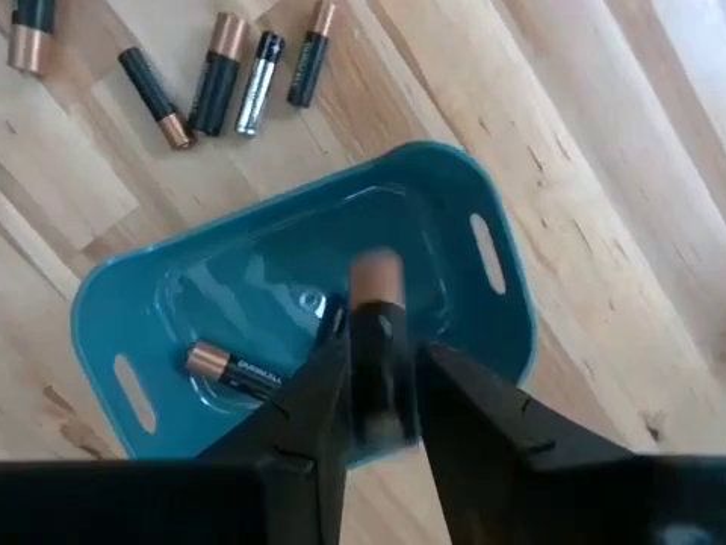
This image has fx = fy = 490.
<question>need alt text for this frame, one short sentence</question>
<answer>A gripper holds a battery over a teal bin, with more batteries lying nearby.</answer>
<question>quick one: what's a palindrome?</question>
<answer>A palindrome is a word or phrase that reads the same forwards and backwards.</answer>
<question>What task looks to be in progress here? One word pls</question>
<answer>Sorting</answer>
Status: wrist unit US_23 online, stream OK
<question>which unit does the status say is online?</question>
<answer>US_23</answer>
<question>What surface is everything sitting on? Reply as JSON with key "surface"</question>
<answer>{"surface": "light wood planks"}</answer>
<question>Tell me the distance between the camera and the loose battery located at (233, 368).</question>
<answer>22.1 centimeters</answer>
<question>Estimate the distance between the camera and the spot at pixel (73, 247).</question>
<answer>21.3 centimeters</answer>
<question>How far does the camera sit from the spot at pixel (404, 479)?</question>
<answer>25.7 centimeters</answer>
